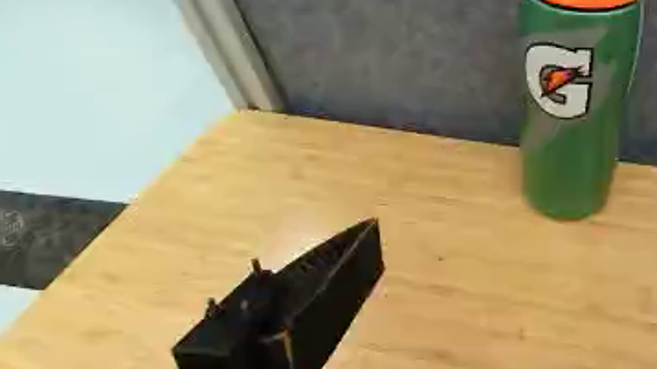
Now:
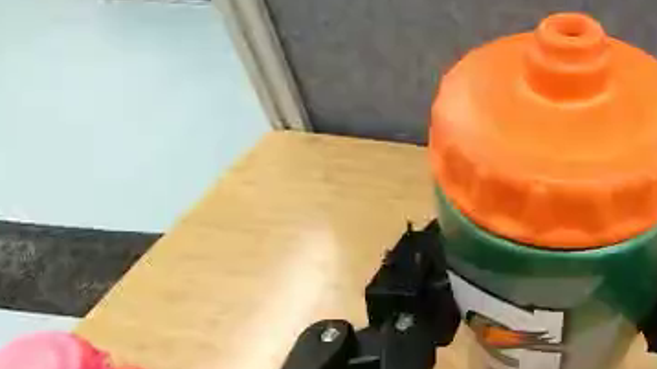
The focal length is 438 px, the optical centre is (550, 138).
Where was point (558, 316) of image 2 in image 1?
moved
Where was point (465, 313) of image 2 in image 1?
moved
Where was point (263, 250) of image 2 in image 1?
[208, 270]
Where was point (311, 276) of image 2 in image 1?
hidden
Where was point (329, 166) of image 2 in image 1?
[300, 156]
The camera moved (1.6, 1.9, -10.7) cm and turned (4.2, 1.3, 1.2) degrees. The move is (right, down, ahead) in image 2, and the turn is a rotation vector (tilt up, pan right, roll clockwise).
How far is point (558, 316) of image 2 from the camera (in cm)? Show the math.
Same point in image 1: it moved, so can't triangulate
Depth by eye ≈ 11.3 cm
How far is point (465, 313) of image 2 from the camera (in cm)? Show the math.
Same point in image 1: it moved, so can't triangulate
Depth by eye ≈ 13.0 cm
